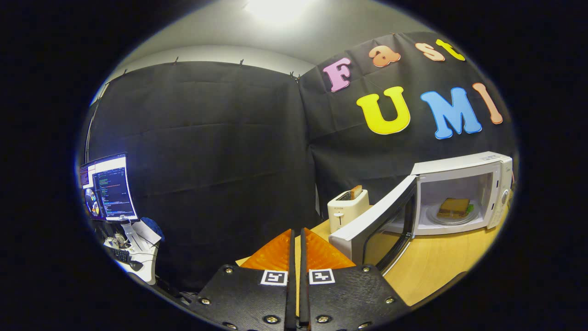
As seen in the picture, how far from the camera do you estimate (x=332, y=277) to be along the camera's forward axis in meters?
0.06

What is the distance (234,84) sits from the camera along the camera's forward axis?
31.89 inches

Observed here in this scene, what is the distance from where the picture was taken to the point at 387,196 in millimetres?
228

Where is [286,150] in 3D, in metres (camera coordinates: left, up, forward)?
(0.083, 0.165, 1.027)

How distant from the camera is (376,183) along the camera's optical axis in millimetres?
841

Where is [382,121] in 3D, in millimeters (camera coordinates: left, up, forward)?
(-491, 334, 738)

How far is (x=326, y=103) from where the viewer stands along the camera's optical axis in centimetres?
101.3

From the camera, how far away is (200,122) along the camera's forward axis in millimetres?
685

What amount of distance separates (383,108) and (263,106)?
2.572 feet

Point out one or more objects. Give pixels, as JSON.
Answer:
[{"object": "bright light", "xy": [275, 9]}, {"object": "computer screen", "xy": [110, 187]}, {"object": "messy desk", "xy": [133, 257]}, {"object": "wooden table", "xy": [437, 262]}]

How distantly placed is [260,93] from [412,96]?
1.00 metres

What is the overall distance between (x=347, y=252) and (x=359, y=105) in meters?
0.98

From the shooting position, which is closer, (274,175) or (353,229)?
(353,229)

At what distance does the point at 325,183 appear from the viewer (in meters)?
1.14

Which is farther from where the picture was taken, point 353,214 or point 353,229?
point 353,214

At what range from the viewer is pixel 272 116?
0.98 meters

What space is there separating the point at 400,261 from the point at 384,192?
0.61 m

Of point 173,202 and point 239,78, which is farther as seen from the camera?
point 239,78
